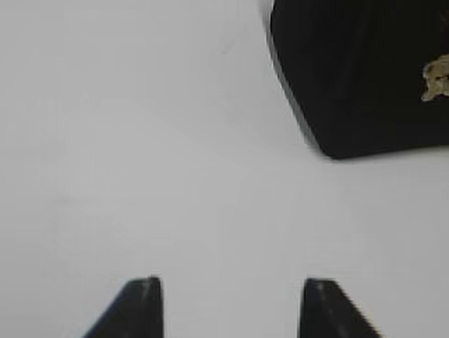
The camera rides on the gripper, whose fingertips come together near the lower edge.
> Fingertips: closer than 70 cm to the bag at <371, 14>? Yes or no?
yes
